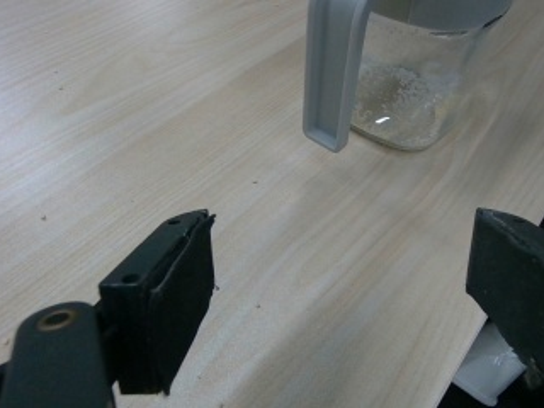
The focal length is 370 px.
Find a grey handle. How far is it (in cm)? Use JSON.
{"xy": [335, 16], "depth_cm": 13.1}
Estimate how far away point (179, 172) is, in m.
0.190
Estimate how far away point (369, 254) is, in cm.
16.3
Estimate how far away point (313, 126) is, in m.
0.168
